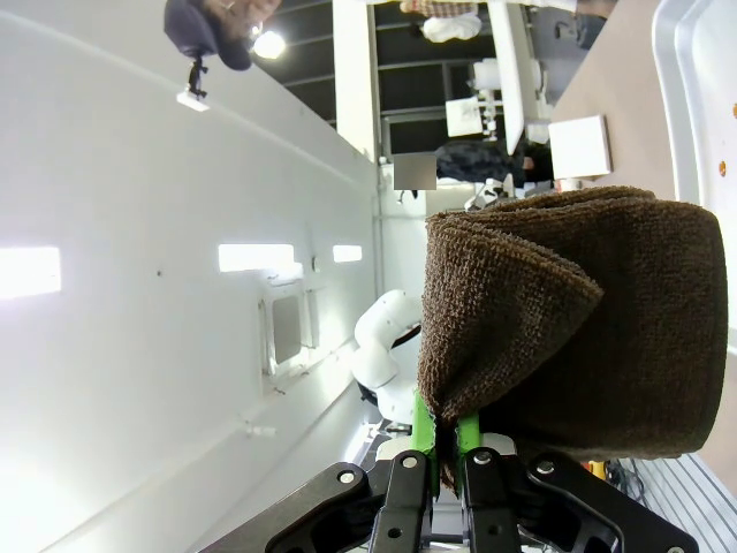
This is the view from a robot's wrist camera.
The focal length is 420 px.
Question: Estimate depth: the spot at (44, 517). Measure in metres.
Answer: Around 1.12 m.

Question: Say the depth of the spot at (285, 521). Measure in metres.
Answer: The spot at (285, 521) sits about 0.09 m away.

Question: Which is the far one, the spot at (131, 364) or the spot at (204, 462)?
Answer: It would be the spot at (204, 462).

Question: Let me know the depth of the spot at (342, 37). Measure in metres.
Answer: 5.46 m, roughly.

